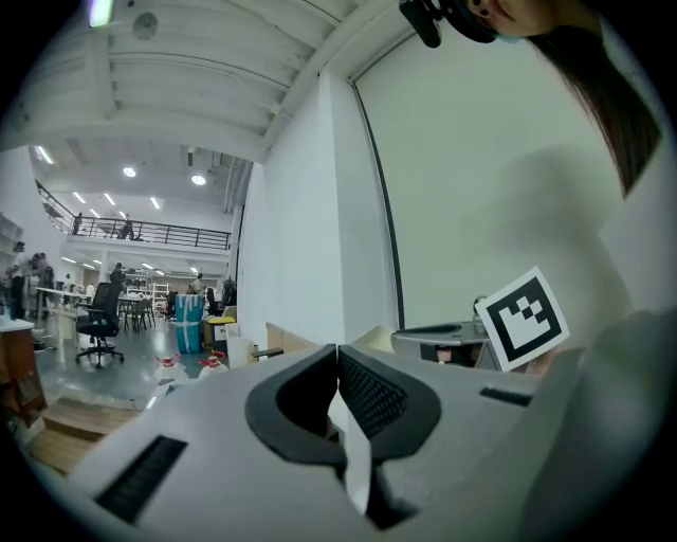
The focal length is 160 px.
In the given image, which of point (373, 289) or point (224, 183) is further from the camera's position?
point (224, 183)

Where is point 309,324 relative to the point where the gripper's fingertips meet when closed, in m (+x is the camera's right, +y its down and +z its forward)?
(-0.101, 0.143, 0.421)

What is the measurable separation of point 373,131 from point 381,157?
19.0 centimetres

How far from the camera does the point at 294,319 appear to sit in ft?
2.060

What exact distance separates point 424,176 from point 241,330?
2.416 metres

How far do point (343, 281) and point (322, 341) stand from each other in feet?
0.703

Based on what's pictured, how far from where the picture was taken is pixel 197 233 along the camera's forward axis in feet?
16.709

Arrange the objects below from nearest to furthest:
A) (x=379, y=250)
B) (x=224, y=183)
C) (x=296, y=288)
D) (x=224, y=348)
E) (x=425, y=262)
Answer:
1. (x=425, y=262)
2. (x=379, y=250)
3. (x=296, y=288)
4. (x=224, y=348)
5. (x=224, y=183)

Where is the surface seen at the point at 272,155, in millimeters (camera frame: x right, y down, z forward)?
(-675, -1195, 1414)

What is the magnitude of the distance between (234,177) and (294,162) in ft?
18.387

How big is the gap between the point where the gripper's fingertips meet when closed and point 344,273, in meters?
0.288

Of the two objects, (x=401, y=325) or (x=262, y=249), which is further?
(x=262, y=249)

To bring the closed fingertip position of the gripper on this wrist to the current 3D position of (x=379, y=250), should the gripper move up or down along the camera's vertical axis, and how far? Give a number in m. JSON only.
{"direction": "up", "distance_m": 0.111}

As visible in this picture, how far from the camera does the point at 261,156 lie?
152.4 centimetres

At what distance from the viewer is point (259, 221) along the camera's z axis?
1392mm

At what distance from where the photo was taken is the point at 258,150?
4.802ft

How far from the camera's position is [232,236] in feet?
18.751

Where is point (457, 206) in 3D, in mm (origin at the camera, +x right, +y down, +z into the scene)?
(345, -174, 374)

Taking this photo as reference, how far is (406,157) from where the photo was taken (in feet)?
1.645

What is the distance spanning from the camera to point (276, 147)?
1.334 metres

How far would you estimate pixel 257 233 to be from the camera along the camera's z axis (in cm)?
139.5

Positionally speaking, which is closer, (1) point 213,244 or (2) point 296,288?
(2) point 296,288

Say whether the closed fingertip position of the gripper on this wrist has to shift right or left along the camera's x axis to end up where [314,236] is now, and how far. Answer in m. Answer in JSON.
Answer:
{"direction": "left", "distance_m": 0.085}

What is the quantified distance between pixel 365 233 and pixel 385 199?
0.205 m

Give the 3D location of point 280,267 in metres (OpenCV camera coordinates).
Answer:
(-0.289, -0.003, 0.804)

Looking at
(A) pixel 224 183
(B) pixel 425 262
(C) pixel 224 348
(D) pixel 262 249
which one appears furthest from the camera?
(A) pixel 224 183

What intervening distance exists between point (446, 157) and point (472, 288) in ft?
1.349
